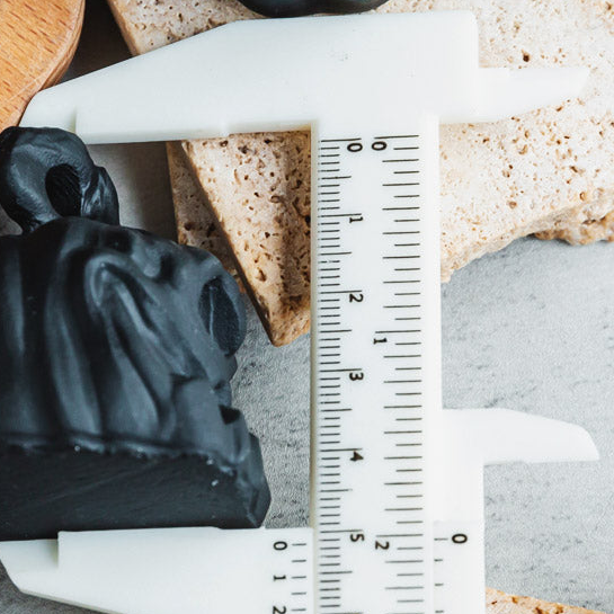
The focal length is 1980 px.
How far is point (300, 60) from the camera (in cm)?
27.5
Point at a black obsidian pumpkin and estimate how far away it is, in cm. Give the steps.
Pixel: (78, 368)
Opposite edges: (7, 132), (125, 527)
Apparent size = √((125 − 7)² + (527 − 132)²) = 412 px
True size ≈ 5.2 cm
Depth = focal length × true size / apparent size = 1980 × 5.2 / 412 = 25.0 cm
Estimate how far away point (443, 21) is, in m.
0.28
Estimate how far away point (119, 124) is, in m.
0.28
